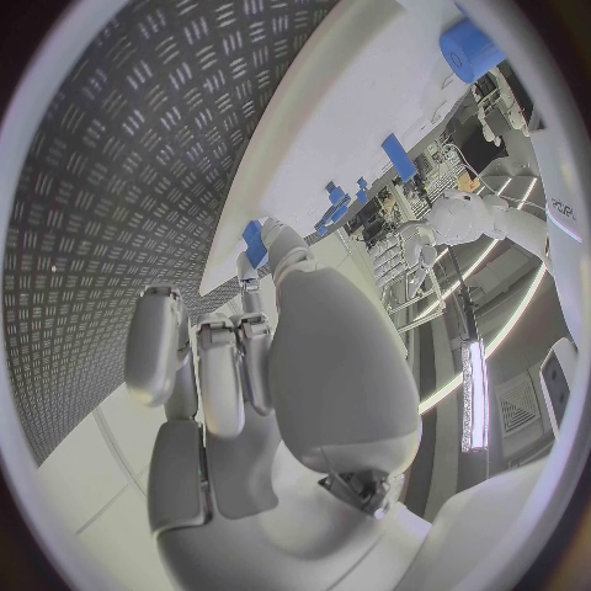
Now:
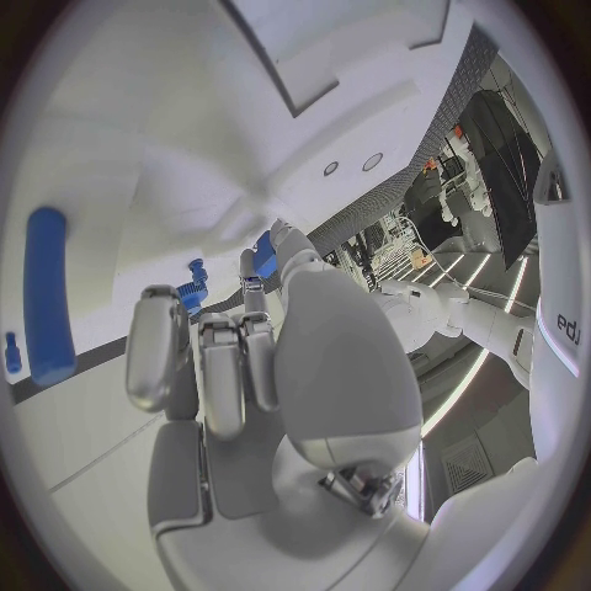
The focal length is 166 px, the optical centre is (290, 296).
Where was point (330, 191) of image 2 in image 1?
[416, 136]
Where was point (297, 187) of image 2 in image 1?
[409, 137]
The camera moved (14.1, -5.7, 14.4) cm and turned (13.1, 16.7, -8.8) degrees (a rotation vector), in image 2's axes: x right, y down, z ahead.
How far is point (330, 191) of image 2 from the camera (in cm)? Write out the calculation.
In image 1: (416, 136)
Lens distortion: too large to triangulate
Estimated depth ≈ 14.8 cm
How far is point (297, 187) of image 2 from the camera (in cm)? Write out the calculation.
In image 1: (409, 137)
Lens distortion: too large to triangulate
Estimated depth ≈ 11.3 cm
